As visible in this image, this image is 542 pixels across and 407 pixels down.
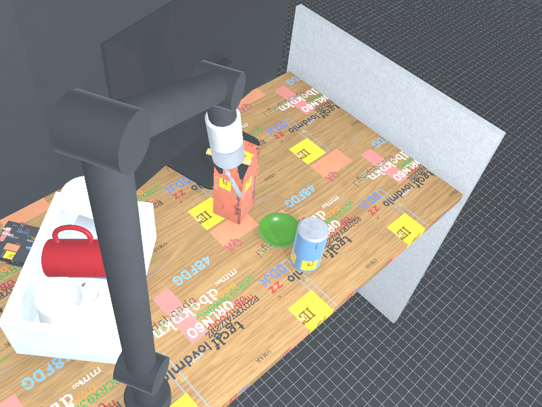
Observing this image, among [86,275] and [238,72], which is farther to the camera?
[86,275]

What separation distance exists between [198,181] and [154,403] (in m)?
0.550

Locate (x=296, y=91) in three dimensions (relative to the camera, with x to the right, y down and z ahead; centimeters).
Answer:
(7.5, -32.9, 159.0)

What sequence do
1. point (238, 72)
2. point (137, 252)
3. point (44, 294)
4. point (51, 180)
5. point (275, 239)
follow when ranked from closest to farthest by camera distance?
point (137, 252)
point (238, 72)
point (44, 294)
point (275, 239)
point (51, 180)

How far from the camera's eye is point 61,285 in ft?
3.350

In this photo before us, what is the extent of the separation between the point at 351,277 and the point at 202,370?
382 millimetres

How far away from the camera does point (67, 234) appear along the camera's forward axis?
118.3cm

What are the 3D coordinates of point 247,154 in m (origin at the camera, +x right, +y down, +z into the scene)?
(-0.049, -0.102, 1.129)

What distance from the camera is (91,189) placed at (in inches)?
20.59

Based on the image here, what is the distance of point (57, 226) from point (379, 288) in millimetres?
1141

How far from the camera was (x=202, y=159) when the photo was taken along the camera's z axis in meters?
1.364

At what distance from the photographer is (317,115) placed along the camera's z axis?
1530 millimetres

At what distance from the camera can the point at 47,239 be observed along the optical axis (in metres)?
1.072

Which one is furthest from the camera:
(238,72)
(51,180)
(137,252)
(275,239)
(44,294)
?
(51,180)

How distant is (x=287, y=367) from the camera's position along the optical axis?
1.769m

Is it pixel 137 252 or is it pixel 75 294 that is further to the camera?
pixel 75 294

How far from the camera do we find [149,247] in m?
1.136

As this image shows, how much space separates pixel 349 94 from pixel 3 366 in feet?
3.510

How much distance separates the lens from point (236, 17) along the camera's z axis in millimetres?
1163

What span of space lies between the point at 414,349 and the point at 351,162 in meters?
0.800

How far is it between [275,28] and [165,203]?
0.515 meters

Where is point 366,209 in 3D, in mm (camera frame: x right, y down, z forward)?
(235, 16, 1322)

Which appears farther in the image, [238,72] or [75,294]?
[75,294]
